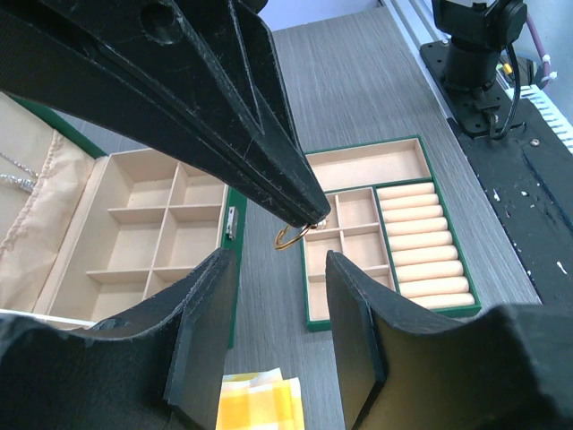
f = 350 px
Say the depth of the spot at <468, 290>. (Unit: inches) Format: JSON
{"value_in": 12.5}

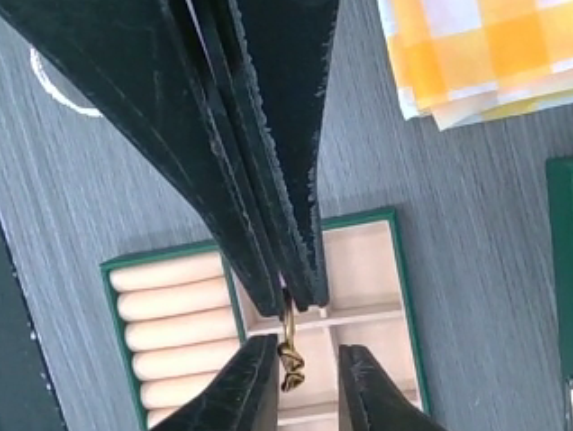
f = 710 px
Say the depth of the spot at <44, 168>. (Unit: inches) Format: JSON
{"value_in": 15.4}

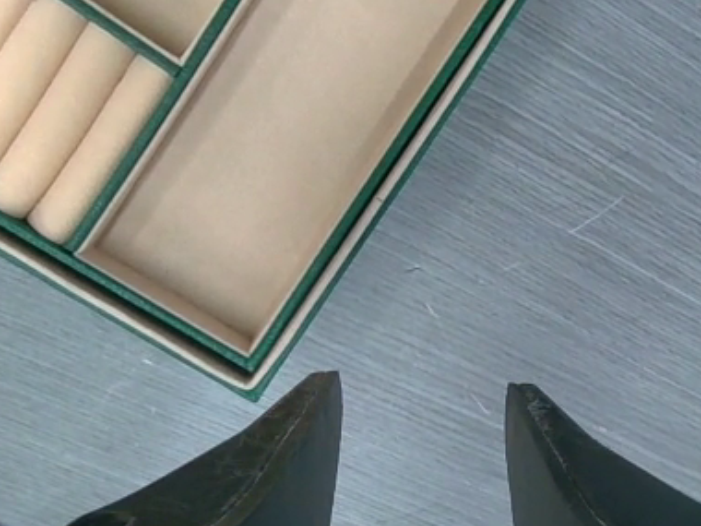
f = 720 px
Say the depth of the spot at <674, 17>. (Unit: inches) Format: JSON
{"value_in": 11.6}

